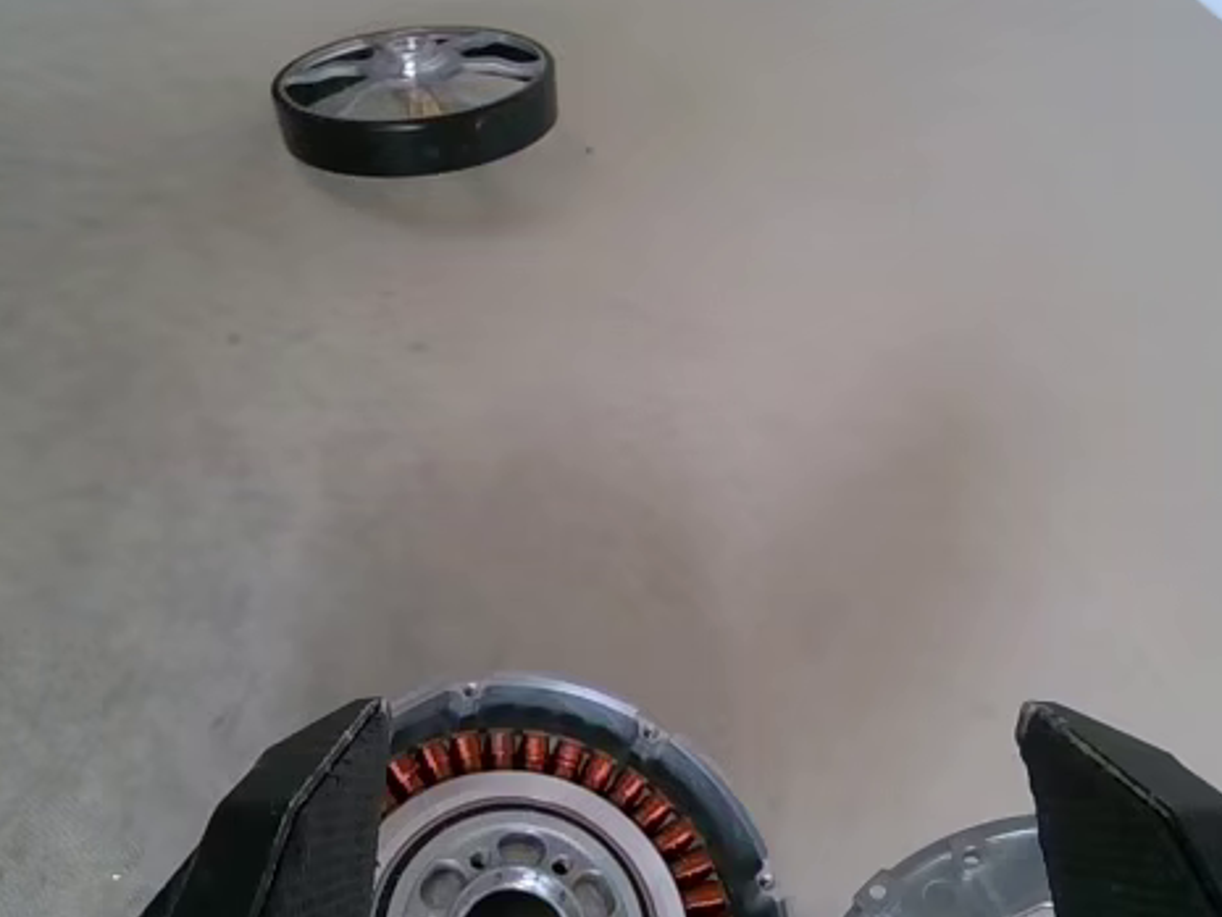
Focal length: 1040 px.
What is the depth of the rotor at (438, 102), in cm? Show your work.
Real span ≈ 7.9 cm
Edge pixels: (274, 102), (555, 102)
Apparent span = 555 − 274 = 281 px
Distance = focal length × real span ÷ apparent span = 1040 × 7.9 ÷ 281 = 29.2 cm
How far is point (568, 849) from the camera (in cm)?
17.4
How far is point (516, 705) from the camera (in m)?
0.187
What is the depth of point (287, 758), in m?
0.091
